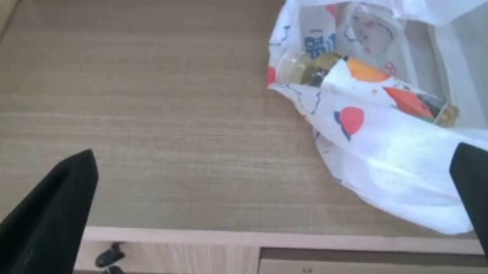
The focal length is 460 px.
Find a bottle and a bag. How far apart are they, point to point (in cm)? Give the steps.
Bottle: pixel (338, 74), depth ~ 44.1 cm
Bag: pixel (428, 4), depth ~ 50.6 cm
Gap in the image plane ~ 14.9 cm
Depth gap = 50.6 - 44.1 = 6.5 cm
Straight-line distance = sqrt(gap in the image plane**2 + depth gap**2) = sqrt(14.9**2 + 6.5**2) = 16.3 cm
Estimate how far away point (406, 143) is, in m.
0.37
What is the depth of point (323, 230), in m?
0.41
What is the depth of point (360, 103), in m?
0.39
